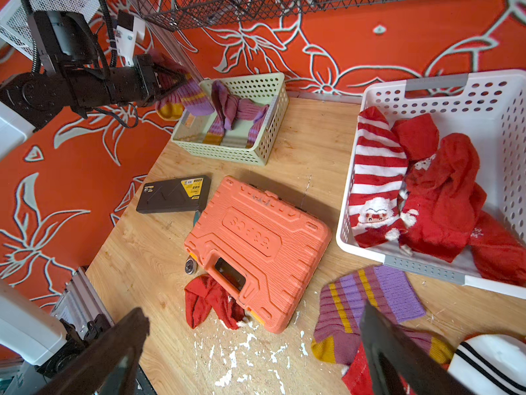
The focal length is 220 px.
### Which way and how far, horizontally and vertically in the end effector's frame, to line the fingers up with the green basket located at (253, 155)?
Left: 0.005 metres; down: 0.070 metres.

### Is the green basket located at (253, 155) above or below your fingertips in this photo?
Above.

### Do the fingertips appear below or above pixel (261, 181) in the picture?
Below.

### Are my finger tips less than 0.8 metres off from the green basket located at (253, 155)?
Yes.

